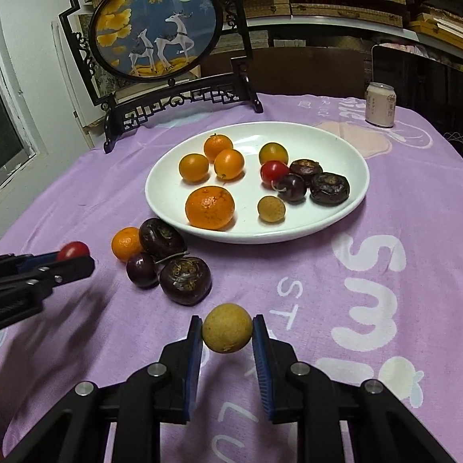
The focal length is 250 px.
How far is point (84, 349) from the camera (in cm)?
17.7
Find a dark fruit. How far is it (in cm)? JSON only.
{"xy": [184, 280], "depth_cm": 18.4}
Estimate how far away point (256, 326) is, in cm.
10.8
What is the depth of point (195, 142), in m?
0.330
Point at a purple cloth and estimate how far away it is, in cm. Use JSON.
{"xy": [415, 293], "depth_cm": 15.7}
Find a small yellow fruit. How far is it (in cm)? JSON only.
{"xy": [227, 330], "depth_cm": 10.8}
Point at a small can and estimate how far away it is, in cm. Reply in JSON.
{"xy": [380, 96], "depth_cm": 32.8}
